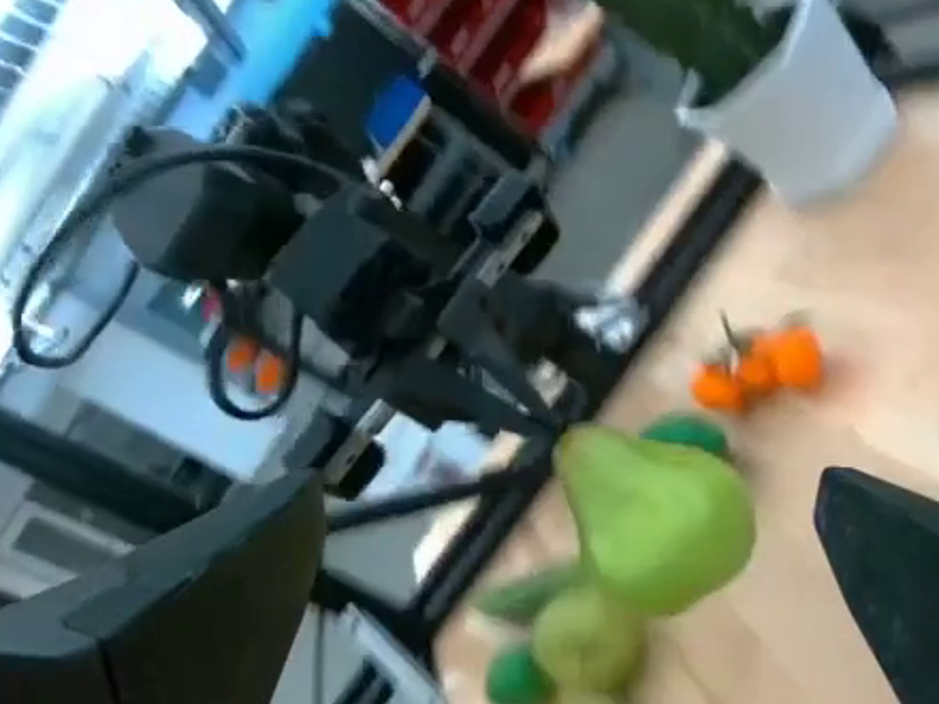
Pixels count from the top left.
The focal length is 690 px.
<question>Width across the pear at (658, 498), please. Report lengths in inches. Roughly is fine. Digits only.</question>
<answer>3</answer>
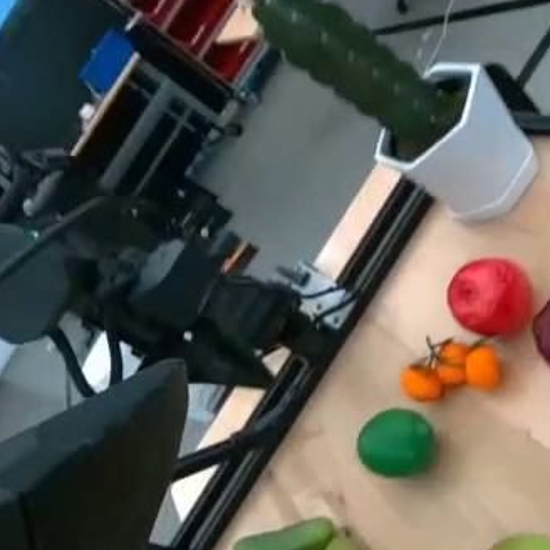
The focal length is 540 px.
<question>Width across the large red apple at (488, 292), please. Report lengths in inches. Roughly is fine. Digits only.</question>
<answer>3</answer>
